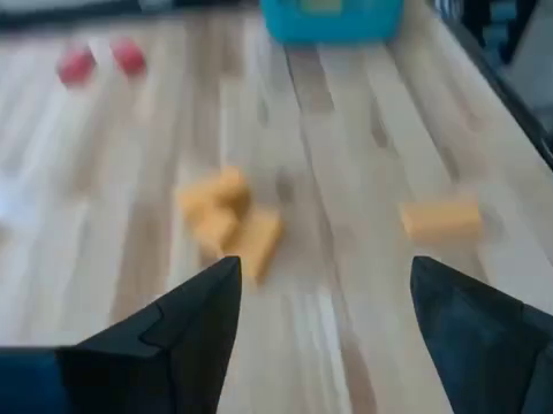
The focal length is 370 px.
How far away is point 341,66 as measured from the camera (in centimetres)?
47.7

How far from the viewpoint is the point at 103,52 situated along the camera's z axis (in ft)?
1.85

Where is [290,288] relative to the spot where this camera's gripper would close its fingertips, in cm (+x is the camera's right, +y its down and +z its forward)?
(-0.4, 4.5, 18.9)

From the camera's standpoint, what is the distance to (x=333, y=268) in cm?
30.3

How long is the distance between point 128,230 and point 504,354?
13.30 inches

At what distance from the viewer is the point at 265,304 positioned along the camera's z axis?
0.29 meters

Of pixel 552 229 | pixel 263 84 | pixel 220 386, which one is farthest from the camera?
pixel 263 84

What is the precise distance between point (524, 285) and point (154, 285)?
29.3 cm

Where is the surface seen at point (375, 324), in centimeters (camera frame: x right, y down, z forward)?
(7.3, 8.7, 27.1)

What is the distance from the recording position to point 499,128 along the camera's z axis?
377 millimetres

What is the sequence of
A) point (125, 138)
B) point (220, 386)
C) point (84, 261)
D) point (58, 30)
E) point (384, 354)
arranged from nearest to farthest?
1. point (220, 386)
2. point (384, 354)
3. point (84, 261)
4. point (125, 138)
5. point (58, 30)

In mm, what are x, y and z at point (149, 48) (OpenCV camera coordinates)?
(-185, -231, 555)

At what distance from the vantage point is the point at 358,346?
0.26 metres

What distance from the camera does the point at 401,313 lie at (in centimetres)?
27.3

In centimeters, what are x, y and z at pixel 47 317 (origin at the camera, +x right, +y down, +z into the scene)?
(-18.3, 9.0, 30.7)

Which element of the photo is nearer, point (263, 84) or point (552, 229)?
point (552, 229)

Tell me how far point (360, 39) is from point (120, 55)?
32.7cm

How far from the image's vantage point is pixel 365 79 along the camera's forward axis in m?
0.45

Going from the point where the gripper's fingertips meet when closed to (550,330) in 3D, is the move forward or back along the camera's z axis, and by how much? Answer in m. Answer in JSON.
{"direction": "back", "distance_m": 0.047}

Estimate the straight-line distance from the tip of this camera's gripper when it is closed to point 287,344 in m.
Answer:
0.18

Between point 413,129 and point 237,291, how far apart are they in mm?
347

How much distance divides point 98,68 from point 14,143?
15.8cm

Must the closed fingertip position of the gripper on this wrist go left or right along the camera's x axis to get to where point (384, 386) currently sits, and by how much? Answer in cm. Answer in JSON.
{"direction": "right", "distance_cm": 5.6}

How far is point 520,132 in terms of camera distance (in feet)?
1.21

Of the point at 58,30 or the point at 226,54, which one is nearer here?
the point at 226,54

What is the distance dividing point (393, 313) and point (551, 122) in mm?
273

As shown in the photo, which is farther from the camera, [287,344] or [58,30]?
[58,30]
